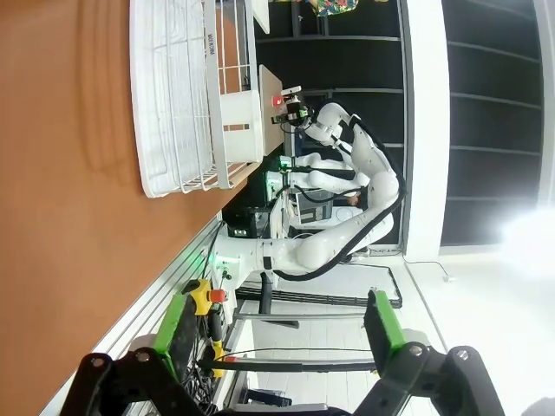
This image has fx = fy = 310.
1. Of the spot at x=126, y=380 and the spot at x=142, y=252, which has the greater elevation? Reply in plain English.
It's the spot at x=126, y=380.
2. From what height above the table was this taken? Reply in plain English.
It's 10.3 in up.
